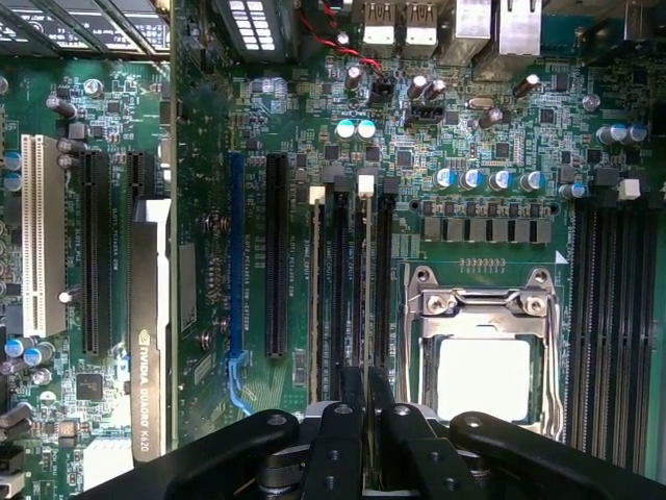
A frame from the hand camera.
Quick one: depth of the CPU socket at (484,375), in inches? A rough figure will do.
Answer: Its depth is about 7 inches.
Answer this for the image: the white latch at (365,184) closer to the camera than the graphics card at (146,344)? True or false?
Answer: false
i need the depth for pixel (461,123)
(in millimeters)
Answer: About 189 millimeters from the camera.
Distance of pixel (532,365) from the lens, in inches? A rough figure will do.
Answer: 7 inches or so.
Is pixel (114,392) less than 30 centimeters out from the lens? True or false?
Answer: true
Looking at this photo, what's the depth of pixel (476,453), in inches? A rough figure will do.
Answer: It's 4 inches away.
